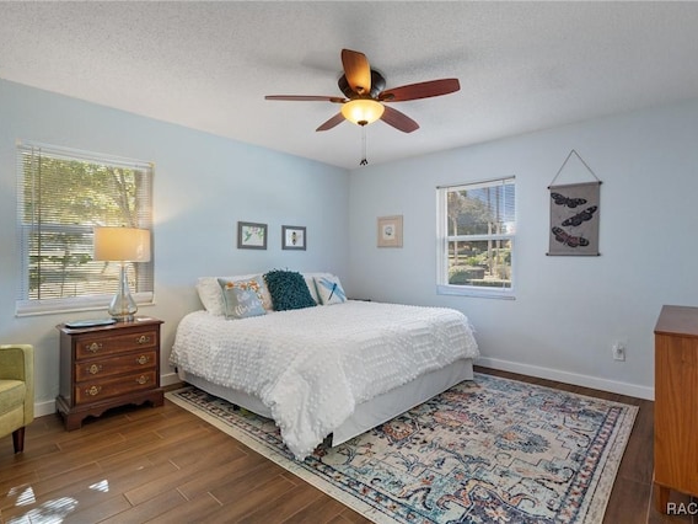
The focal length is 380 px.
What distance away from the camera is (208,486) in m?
2.02

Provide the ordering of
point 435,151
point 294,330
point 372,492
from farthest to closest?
point 435,151 > point 294,330 > point 372,492

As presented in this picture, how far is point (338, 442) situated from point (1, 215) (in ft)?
9.43

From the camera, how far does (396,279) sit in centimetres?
484

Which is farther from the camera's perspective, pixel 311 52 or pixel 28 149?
pixel 28 149

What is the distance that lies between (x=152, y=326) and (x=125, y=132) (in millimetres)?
1716

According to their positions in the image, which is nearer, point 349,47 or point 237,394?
point 349,47

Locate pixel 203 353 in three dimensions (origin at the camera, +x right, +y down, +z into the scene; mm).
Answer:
(-1184, 749, 3126)

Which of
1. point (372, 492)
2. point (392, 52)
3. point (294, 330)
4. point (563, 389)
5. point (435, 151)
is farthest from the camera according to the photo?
point (435, 151)

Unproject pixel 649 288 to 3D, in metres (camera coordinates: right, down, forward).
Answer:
(2.54, 0.22, 3.06)

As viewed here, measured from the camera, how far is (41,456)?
235 centimetres

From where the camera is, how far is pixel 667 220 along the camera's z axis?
297cm

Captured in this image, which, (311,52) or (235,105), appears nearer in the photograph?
(311,52)

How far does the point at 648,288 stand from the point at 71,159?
489 centimetres

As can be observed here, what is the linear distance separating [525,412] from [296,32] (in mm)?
3035

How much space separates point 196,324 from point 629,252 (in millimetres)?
3816

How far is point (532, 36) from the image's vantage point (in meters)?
2.08

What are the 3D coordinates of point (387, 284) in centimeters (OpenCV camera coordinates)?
(52, 30, 494)

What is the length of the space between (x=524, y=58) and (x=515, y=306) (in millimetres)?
2391

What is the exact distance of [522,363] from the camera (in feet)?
12.4

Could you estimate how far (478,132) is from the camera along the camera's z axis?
12.1ft

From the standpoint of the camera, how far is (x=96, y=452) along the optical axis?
7.91 feet

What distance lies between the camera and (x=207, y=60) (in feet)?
8.04
